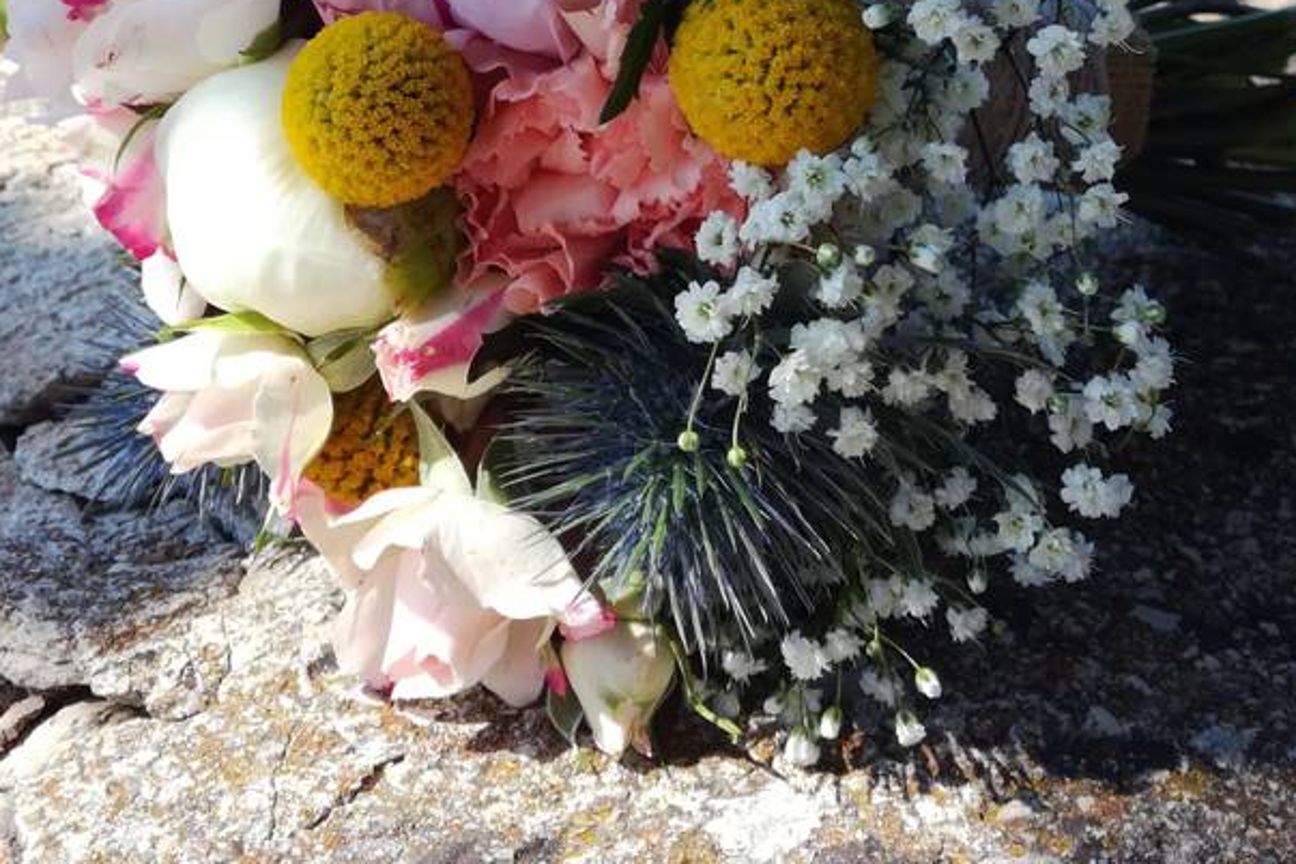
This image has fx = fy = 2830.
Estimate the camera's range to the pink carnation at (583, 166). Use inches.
18.1
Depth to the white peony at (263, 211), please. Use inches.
17.9
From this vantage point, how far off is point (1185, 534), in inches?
21.3
